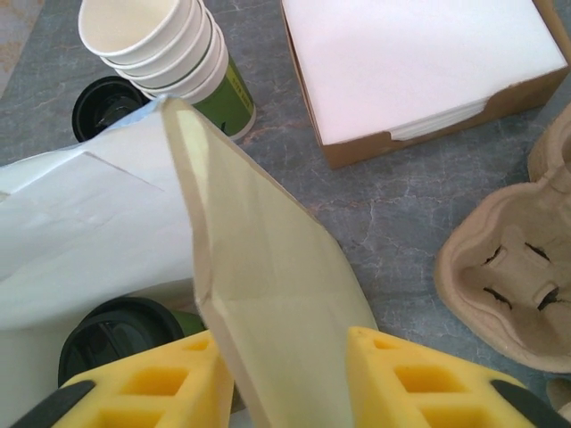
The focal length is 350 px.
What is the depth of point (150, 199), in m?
0.142
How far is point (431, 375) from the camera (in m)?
0.070
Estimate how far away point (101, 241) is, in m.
0.163
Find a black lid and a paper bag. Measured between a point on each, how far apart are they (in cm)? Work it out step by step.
Black lid: pixel (123, 327), depth: about 22.2 cm
Paper bag: pixel (280, 298), depth: about 10.8 cm
Offset across the image: about 11.4 cm
Depth offset = 22.2 - 10.8 = 11.4 cm
Total distance = sqrt(offset across the image^2 + depth offset^2) = sqrt(11.4^2 + 11.4^2) = 16.1 cm
